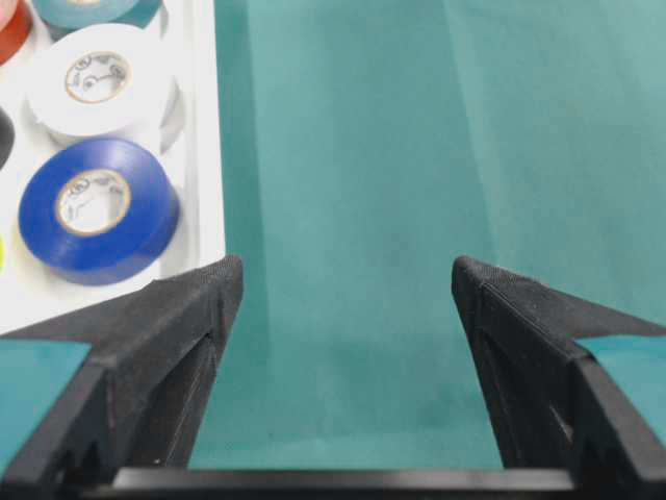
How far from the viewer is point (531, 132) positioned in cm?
34.7

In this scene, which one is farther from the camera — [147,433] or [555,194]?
[555,194]

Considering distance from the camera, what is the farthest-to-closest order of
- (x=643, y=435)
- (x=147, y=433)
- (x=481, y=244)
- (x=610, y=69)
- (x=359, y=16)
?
(x=359, y=16) → (x=610, y=69) → (x=481, y=244) → (x=147, y=433) → (x=643, y=435)

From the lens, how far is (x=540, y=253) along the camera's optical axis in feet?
1.037

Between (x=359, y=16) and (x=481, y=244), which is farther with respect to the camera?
(x=359, y=16)

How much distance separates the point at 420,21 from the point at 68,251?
0.234m

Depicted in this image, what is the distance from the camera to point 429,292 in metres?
0.312

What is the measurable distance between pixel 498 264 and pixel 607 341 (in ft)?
0.724

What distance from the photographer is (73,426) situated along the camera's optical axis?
8.8cm

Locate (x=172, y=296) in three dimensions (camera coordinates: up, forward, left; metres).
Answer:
(-0.010, 0.128, 0.029)

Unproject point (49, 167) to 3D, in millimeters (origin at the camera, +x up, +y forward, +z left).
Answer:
(40, 334, 138)

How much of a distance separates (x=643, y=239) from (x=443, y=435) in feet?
0.445

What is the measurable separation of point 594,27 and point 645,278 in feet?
0.507

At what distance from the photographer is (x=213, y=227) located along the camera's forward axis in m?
0.292

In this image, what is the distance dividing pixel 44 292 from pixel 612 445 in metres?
0.300

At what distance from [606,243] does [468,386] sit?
3.88 inches

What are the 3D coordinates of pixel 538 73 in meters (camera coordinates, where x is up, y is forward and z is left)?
(0.095, 0.363, -0.119)

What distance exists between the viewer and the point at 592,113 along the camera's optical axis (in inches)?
13.72

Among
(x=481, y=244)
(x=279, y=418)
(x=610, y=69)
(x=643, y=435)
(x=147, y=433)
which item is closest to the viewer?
(x=643, y=435)

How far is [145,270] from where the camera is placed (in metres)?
0.329

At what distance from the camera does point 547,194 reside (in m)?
0.330

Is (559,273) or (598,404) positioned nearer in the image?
(598,404)

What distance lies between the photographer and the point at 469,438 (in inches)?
11.06
